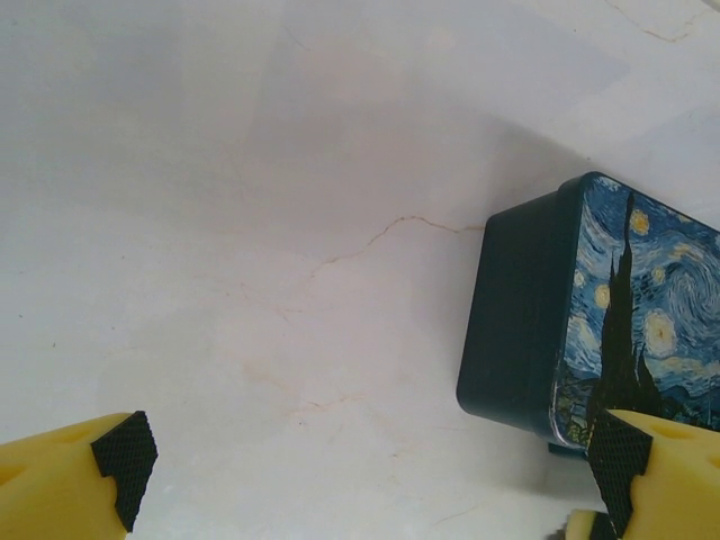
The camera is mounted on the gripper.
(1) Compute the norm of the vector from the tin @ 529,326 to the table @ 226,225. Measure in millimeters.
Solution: I'd say 154 mm.
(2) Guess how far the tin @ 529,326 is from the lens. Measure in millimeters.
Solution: 209 mm from the camera.
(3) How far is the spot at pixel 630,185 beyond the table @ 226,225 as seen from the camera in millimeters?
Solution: Approximately 116 mm.
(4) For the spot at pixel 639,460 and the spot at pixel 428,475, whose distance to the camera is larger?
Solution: It's the spot at pixel 428,475.
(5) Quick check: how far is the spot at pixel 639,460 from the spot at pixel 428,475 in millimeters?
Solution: Just about 178 mm.
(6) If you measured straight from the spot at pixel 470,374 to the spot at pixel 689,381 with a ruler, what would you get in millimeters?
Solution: Straight line: 105 mm.
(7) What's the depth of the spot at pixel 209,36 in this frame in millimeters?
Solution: That's 226 mm.
